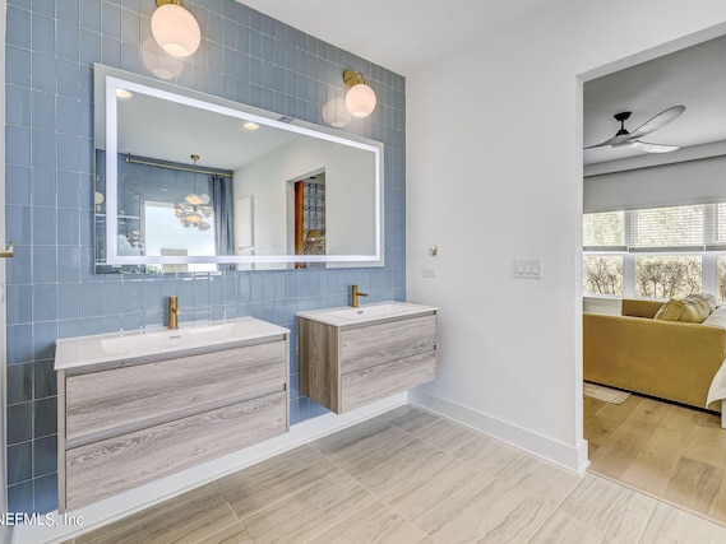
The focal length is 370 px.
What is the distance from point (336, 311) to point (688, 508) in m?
1.97

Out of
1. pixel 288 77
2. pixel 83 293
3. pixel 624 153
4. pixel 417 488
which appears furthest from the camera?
pixel 624 153

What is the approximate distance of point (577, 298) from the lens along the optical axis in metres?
2.06

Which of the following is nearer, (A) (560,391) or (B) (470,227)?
(A) (560,391)

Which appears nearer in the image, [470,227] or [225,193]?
[225,193]

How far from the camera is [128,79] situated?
167 centimetres

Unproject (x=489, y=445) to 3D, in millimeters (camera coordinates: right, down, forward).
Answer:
(781, 1077, 2338)

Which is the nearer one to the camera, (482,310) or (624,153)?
(482,310)

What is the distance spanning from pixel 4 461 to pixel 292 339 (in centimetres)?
133

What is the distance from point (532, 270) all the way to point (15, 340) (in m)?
2.52

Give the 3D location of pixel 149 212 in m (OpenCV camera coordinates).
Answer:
(-1.02, -0.29, 1.74)

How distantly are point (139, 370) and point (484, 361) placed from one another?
2.00 meters

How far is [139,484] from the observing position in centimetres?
137

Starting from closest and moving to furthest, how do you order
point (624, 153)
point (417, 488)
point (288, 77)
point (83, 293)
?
1. point (83, 293)
2. point (417, 488)
3. point (288, 77)
4. point (624, 153)

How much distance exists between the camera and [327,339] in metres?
2.06

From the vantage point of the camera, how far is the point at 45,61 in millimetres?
1489

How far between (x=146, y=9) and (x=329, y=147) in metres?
1.16

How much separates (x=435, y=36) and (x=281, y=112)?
1.13m

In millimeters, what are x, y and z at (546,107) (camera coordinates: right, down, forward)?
(1035, -930, 2140)

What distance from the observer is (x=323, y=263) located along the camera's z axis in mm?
2416

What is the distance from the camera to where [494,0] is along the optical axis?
206cm

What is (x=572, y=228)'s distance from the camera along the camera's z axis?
204cm

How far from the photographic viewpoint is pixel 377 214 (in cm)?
274
